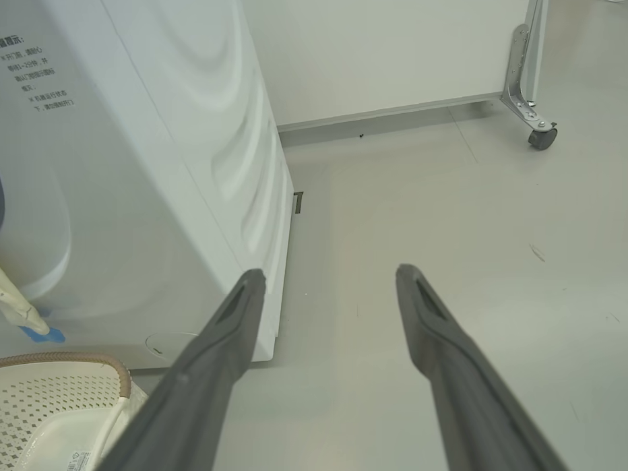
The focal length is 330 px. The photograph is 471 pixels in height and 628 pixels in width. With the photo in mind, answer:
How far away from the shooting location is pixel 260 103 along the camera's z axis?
23.42 inches

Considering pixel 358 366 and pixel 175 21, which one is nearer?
pixel 175 21

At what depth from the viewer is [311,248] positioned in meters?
0.690

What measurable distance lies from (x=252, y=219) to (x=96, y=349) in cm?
30.0

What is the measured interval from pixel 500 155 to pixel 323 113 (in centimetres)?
46.3

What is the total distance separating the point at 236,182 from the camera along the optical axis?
450 mm

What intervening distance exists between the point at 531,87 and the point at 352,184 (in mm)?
553

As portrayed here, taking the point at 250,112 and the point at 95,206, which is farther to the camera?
the point at 250,112

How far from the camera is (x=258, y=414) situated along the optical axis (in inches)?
18.71

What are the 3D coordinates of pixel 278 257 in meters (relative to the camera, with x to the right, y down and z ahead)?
(-0.064, 0.041, 0.615)

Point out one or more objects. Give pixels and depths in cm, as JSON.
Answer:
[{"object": "big white washing machine", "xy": [171, 167], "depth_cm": 30.0}]

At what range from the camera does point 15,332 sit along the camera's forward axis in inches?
18.29

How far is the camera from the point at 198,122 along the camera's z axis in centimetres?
35.9

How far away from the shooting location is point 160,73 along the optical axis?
294 millimetres

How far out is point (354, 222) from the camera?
721mm

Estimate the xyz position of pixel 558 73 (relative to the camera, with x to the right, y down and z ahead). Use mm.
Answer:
(788, -522, 997)

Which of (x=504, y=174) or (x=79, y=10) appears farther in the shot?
(x=504, y=174)

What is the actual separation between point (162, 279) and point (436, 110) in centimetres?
92.4
